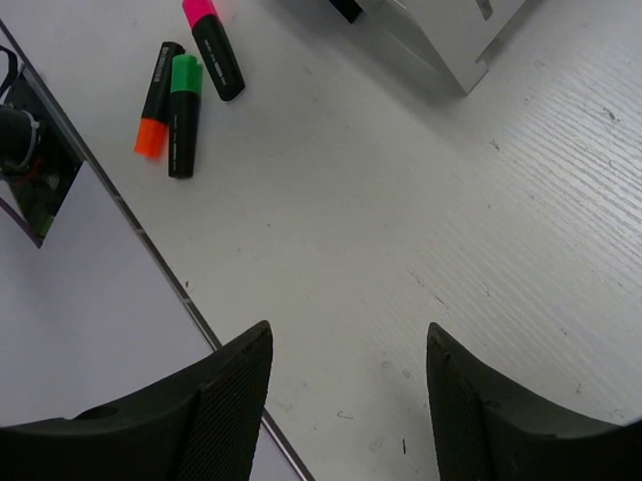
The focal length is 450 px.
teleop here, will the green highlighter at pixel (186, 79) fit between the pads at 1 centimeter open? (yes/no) No
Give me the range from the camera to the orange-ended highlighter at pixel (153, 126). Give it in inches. The depth is 15.9 inches.
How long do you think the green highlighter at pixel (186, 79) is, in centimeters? I'd put the green highlighter at pixel (186, 79) at 10.9 centimeters.
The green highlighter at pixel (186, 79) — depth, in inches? 15.2 inches.
